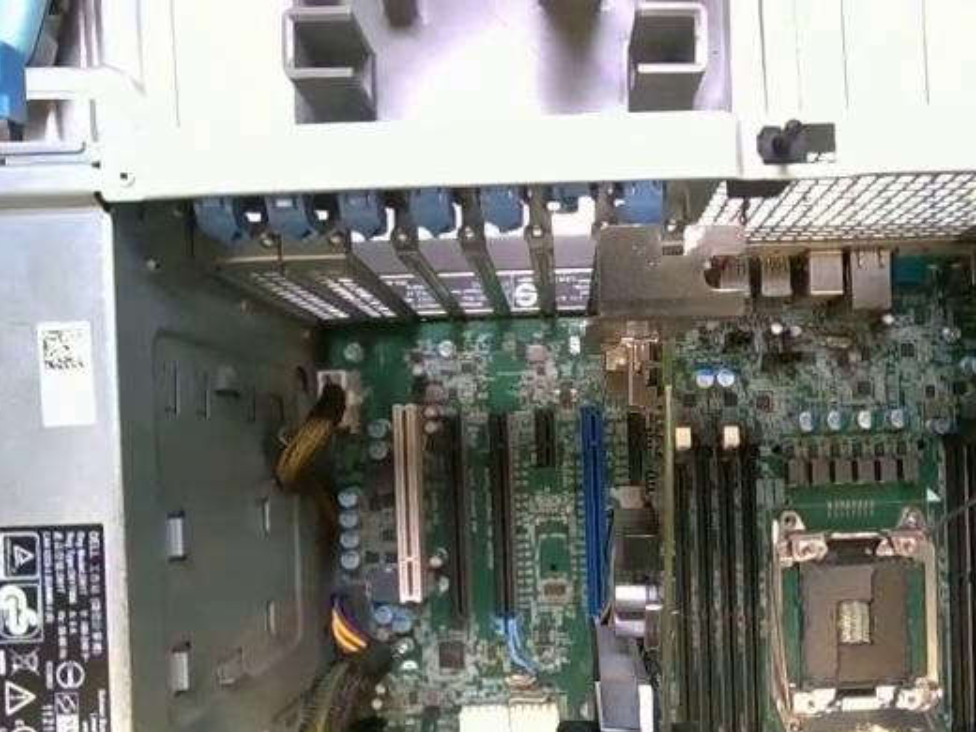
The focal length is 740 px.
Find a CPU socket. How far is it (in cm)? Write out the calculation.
Position in the image: (856, 648)
Opposite edges: (852, 532), (857, 710)
Span in pixels = √((857 − 852)² + (710 − 532)²) = 178 px
Physical span ≈ 7.9 cm
Depth = focal length × physical span ÷ span in pixels = 740 × 7.9 ÷ 178 = 32.8 cm
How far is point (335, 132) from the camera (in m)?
0.178
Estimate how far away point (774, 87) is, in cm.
35.4
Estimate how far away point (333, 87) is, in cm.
31.6
